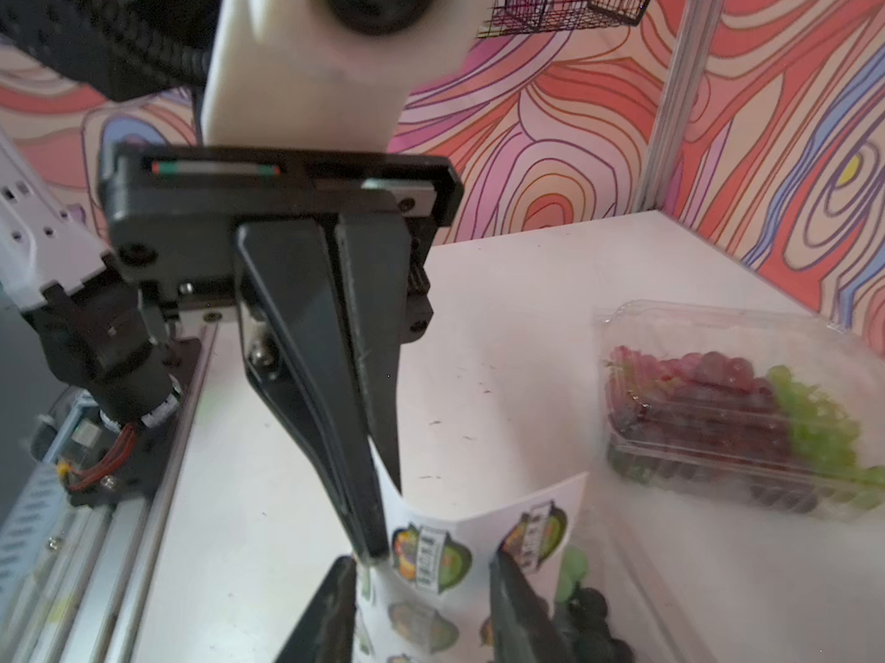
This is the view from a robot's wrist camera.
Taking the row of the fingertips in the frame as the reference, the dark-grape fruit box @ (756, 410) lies above it.
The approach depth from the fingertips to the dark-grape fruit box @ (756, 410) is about 20 cm.
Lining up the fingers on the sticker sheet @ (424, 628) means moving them 0 cm left and 2 cm down.
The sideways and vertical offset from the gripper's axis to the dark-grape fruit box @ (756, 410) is 25 cm right and 10 cm down.
